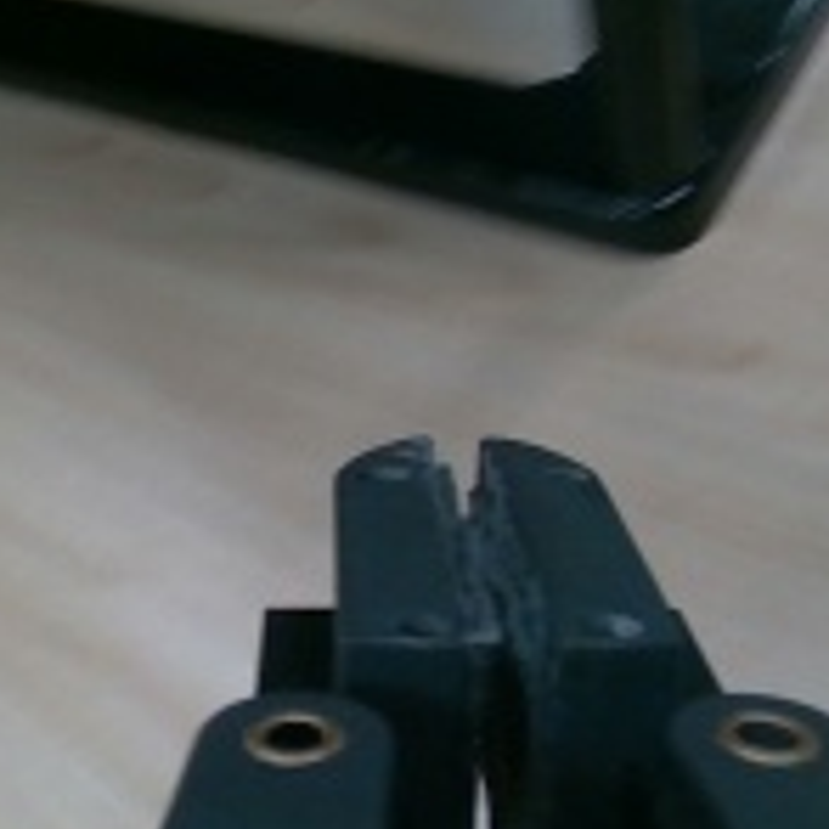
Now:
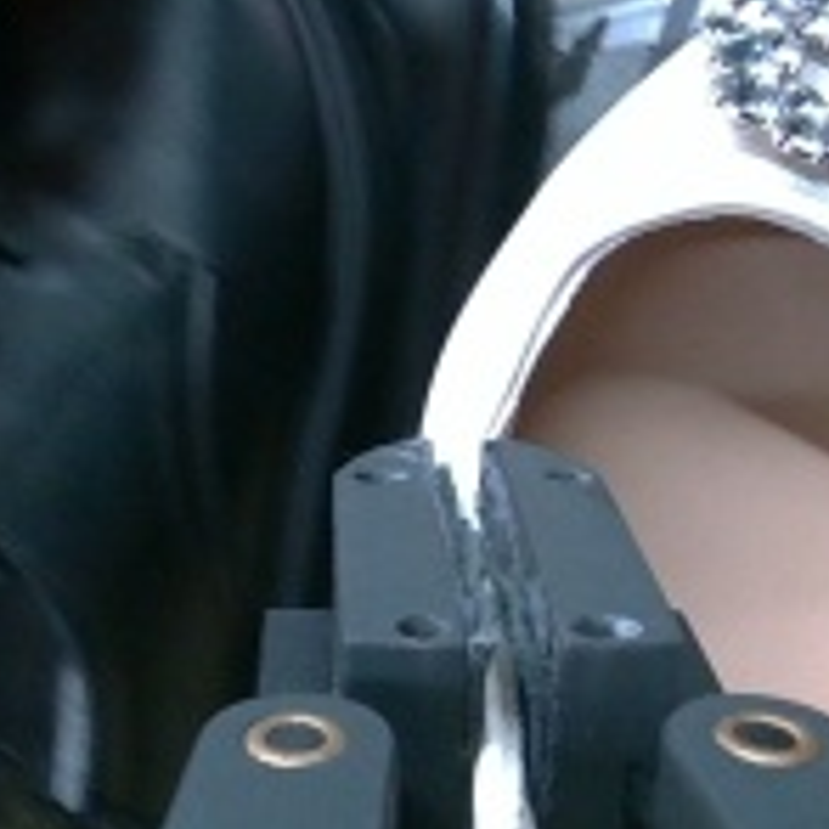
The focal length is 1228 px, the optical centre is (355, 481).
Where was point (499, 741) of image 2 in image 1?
moved
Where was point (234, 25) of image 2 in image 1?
out of view
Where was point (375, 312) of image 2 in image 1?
out of view
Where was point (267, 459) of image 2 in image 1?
out of view
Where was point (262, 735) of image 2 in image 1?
on the gripper
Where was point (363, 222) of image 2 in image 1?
out of view
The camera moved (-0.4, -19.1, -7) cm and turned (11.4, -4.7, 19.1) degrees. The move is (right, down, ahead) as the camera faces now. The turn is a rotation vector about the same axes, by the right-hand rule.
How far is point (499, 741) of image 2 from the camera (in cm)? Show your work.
In image 1: it moved, so can't triangulate
Estimated depth ~ 8.8 cm
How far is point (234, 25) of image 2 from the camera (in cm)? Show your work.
In image 1: out of view, so can't triangulate
Estimated depth ~ 26.4 cm
